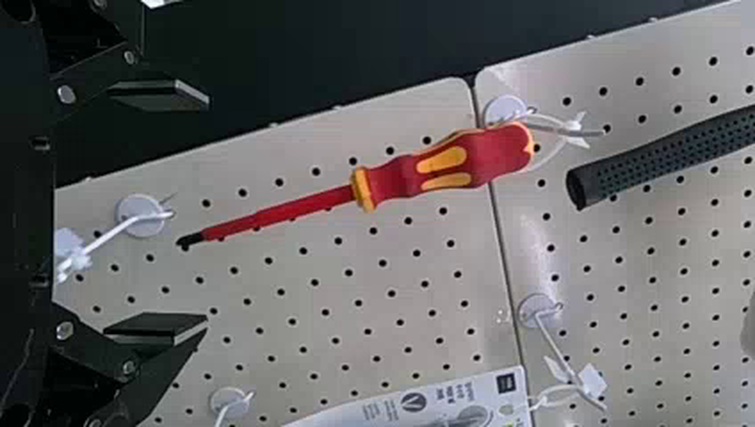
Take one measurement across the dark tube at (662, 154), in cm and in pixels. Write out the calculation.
Actual span: about 2.1 cm
Edge pixels: (657, 139), (669, 172)
Span in pixels = sqrt((669 - 657)^2 + (172 - 139)^2) = 35 px
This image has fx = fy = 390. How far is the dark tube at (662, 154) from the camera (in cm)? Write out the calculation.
Depth = focal length * actual span / span in pixels = 390 * 2.1 / 35 = 23.4 cm
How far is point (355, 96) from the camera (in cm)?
29.3
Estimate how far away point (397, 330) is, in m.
0.338
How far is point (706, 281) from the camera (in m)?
0.348
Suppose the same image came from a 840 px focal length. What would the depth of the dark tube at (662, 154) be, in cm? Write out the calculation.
Depth = focal length * actual span / span in pixels = 840 * 2.1 / 35 = 50.4 cm
